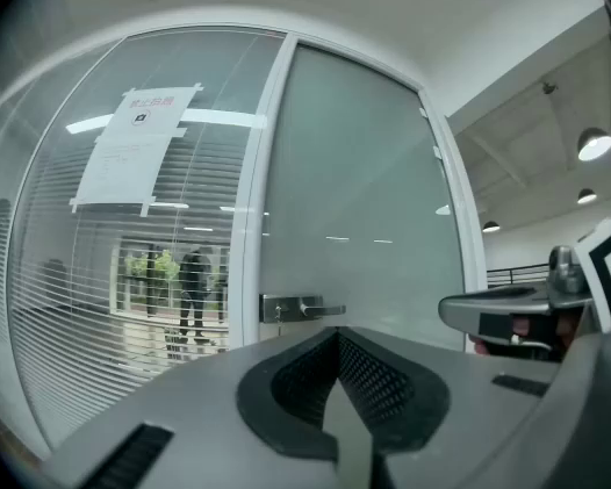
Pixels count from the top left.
From where the picture was taken, pixel (213,95) is about 436 millimetres away.
The camera is separated from pixel (299,113) by 542 millimetres.
Along the camera's viewing axis, pixel (223,103) is 442 millimetres out.
Pixel (223,103) lies at a distance from pixel (299,113) of about 257 millimetres.
Between pixel (234,153) and pixel (356,203), the one that comes first in depth is pixel (234,153).
